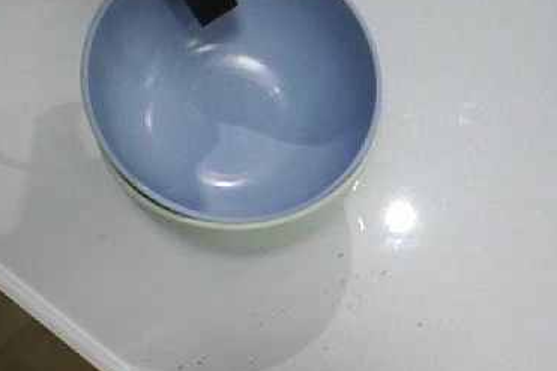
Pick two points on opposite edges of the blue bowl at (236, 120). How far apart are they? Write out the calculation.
Real span ≈ 13.2 cm
Edge pixels: (83, 84), (379, 84)
Span in pixels = 379 − 83 = 296 px
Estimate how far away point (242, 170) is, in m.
0.389
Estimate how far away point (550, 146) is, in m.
0.405
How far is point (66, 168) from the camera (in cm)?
40.3
